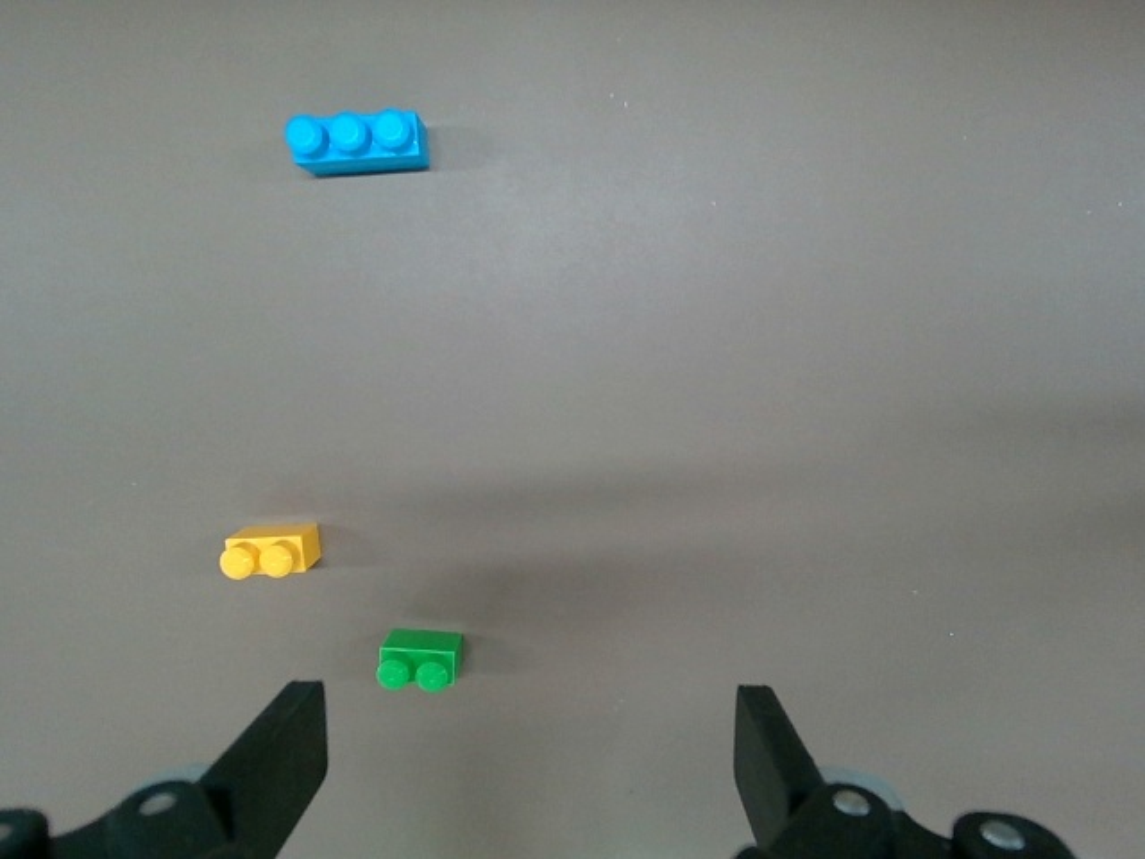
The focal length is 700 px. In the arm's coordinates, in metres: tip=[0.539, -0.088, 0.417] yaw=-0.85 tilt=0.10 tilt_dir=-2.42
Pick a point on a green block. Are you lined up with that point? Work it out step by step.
Green block: pixel (415, 654)
Going straight down, the gripper lands at: (565, 418)
Offset right in the picture ≈ -0.127 m
Offset up in the picture ≈ -0.188 m
Picture right, in the arm's axes = (cos(yaw), sin(yaw)) = (cos(-0.85), sin(-0.85)) = (0.660, -0.751)
Picture up, in the arm's axes = (-sin(yaw), cos(yaw)) = (0.751, 0.660)
Move = offset right × picture right + offset up × picture up = -0.127 × (0.660, -0.751) + (-0.188) × (0.751, 0.660) = (-0.225, -0.029) m
Target = tip + move = (0.539, -0.088) + (-0.225, -0.029) = (0.314, -0.117) m
Length of the move = √((-0.225)² + (-0.029)²) = 0.227 m
Lined up (within 0.02 m)? 0.227 ≥ 0.02, so no
